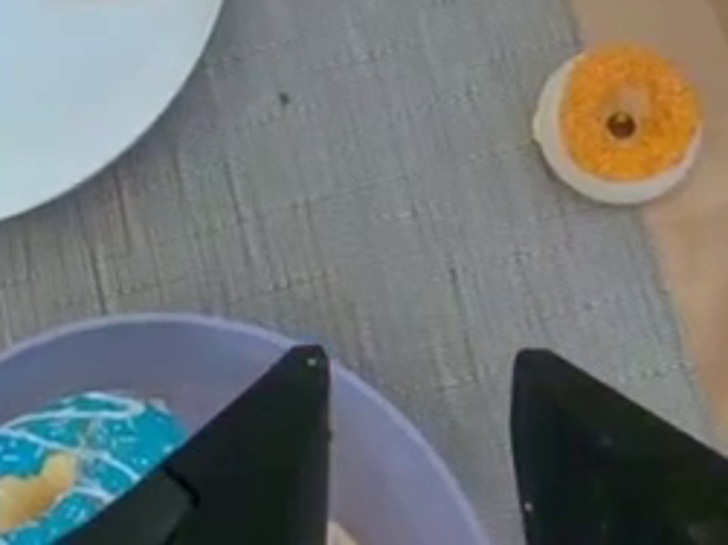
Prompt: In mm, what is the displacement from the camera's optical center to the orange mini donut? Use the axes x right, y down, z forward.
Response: (87, -48, 294)

